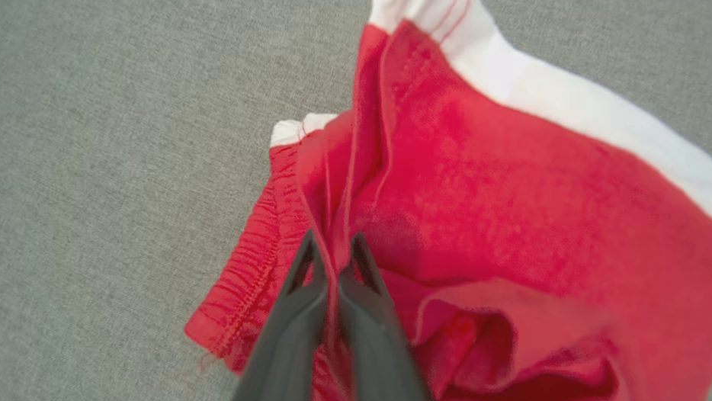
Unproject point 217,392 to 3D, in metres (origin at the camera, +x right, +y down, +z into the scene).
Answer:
(-0.062, 0.086, 0.161)

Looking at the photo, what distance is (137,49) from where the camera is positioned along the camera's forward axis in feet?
0.600

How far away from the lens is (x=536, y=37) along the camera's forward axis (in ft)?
0.621

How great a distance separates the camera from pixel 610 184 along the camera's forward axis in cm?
16.2

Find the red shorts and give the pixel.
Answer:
(515,222)

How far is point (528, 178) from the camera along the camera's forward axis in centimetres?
16.0

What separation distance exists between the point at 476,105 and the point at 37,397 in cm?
25.0

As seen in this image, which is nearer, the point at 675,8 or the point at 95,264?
the point at 95,264

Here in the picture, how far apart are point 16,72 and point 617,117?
303 mm

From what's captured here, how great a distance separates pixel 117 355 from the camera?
0.164 meters

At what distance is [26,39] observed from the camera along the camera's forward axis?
185 millimetres

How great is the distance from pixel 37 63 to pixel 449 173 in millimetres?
219

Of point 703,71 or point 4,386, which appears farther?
point 703,71

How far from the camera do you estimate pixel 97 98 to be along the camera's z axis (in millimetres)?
179

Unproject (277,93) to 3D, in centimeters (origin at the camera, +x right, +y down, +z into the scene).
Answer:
(-3.8, -5.2, 18.0)

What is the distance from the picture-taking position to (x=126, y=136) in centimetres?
17.6

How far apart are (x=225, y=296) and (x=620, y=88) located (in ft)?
0.651
